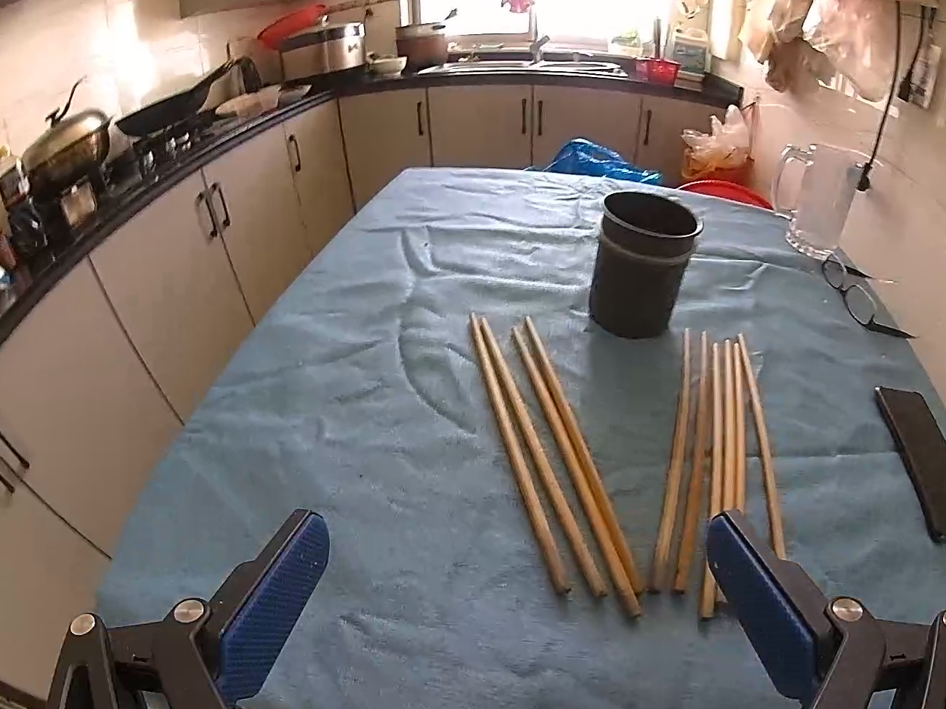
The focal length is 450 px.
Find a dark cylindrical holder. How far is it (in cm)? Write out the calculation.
Position in the image: (641, 285)
Endpoints: (595, 258), (684, 272)
Size in the image = √((684 − 595)² + (272 − 258)²) = 90 px
Actual size ≈ 6.9 cm
Distance from the camera = focal length × actual size ÷ size in the image = 450 × 6.9 ÷ 90 = 34.5 cm
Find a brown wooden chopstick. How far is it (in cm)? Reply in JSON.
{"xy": [524, 481], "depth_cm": 25.8}
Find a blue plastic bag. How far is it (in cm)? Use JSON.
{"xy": [580, 157], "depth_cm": 93.9}
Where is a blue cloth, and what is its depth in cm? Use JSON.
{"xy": [435, 651], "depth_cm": 18.8}
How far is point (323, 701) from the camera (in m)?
0.162
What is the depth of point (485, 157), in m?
1.451
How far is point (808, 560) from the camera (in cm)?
22.0
